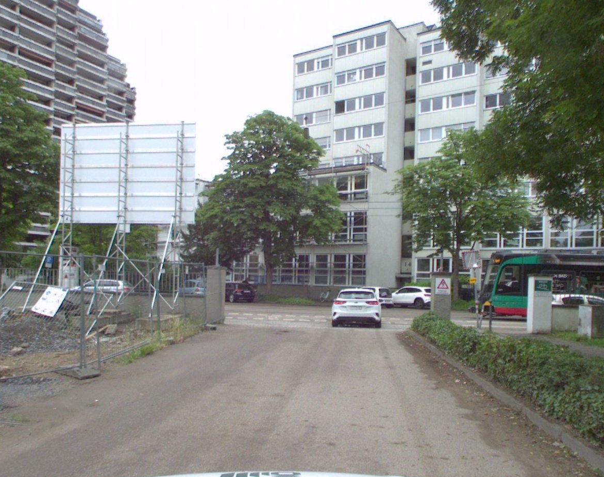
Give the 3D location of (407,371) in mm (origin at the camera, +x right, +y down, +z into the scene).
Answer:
(1781, 2273, 8687)

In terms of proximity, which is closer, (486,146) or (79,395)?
(79,395)

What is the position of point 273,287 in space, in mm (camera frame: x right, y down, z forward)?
(-2841, 4602, 46436)

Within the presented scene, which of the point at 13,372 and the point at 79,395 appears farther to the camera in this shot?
the point at 13,372

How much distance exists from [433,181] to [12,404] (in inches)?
1253

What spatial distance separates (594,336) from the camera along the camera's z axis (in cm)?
1388

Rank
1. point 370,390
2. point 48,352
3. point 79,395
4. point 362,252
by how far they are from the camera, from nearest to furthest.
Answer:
point 79,395 < point 370,390 < point 48,352 < point 362,252

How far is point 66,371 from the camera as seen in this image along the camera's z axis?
7688 mm

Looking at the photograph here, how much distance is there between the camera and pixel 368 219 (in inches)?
1746

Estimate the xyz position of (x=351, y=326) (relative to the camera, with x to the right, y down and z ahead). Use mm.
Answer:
(1699, 3144, 17912)

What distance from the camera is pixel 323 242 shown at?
3865 centimetres

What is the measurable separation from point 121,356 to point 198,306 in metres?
7.62

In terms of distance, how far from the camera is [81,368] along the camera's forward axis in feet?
25.1

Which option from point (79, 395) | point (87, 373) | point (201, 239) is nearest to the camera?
point (79, 395)

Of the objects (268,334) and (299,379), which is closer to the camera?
(299,379)

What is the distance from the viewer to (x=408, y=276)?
48895 millimetres

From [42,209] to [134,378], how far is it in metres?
16.3

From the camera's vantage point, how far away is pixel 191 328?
45.8ft

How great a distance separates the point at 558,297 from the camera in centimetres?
2010

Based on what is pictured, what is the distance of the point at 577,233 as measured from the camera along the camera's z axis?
4459 cm

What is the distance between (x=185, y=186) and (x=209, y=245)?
25787 millimetres

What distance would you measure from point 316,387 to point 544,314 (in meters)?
11.7

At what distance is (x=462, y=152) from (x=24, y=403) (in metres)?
6.65
